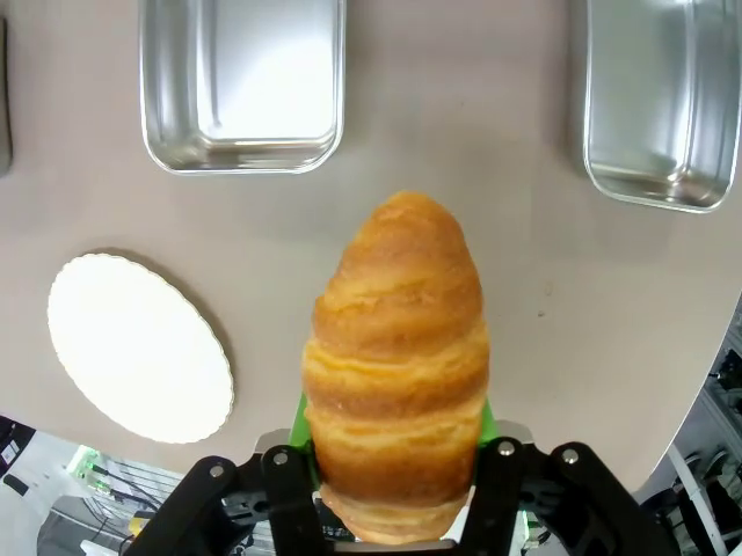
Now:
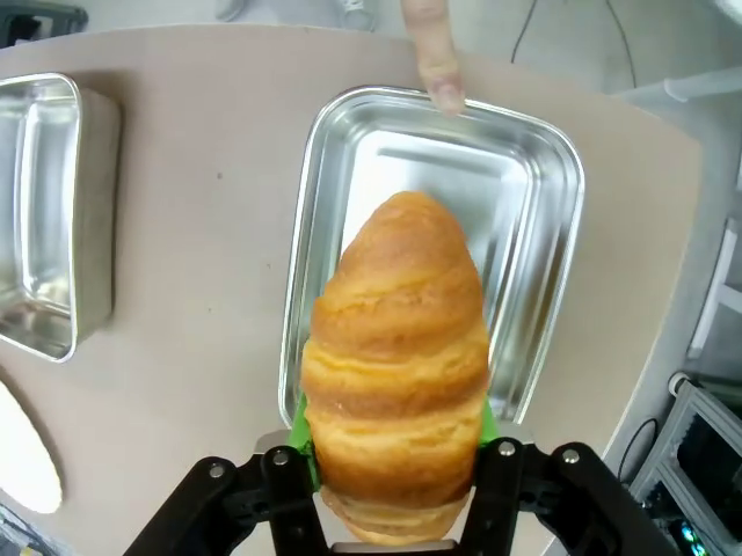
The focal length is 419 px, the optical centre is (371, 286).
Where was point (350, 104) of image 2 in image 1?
out of view
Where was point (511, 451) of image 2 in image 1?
on the gripper
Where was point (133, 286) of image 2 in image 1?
[369, 94]
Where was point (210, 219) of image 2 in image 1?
[459, 19]
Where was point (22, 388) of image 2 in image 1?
[180, 275]
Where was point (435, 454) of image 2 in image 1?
moved
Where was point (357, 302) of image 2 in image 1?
moved
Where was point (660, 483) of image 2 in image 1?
[731, 353]
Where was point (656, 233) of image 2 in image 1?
out of view
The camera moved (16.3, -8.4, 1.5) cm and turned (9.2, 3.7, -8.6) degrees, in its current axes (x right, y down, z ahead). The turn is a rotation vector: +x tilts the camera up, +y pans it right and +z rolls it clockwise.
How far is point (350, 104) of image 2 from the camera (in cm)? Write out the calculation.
Match in image 1: out of view, so can't triangulate
Depth ≈ 17.3 cm
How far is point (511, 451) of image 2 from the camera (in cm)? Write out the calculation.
Match in image 1: it moves with the camera, so can't triangulate
Depth ≈ 9.9 cm
